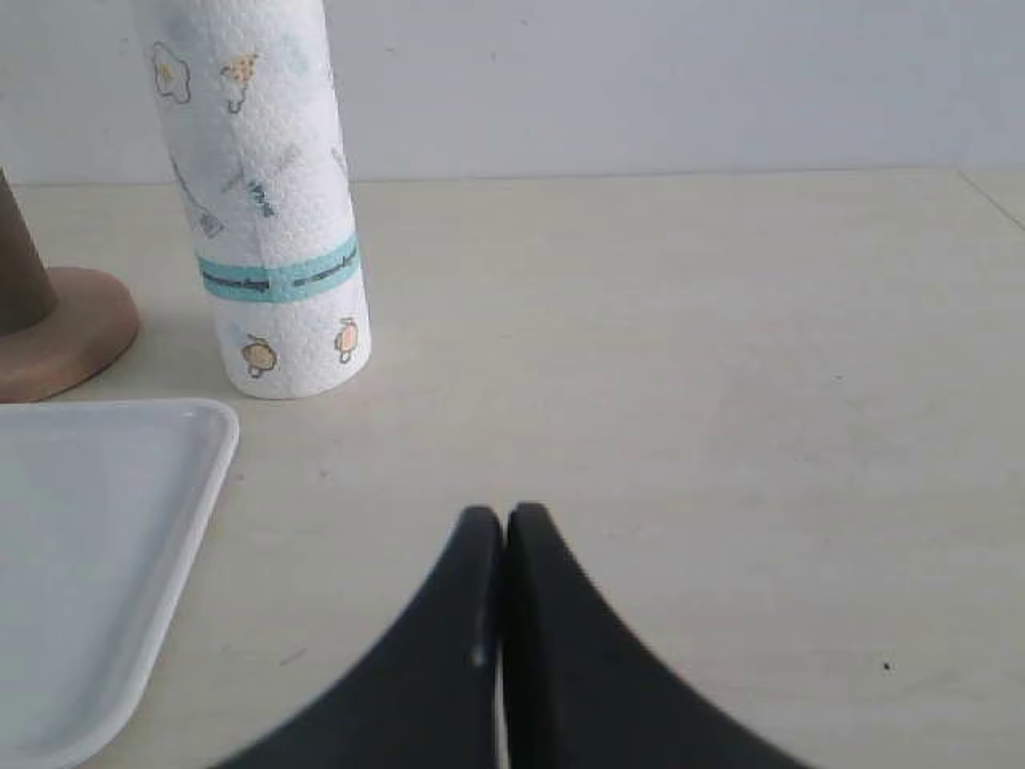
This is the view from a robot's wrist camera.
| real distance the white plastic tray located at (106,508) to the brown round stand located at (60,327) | 14.9 cm |
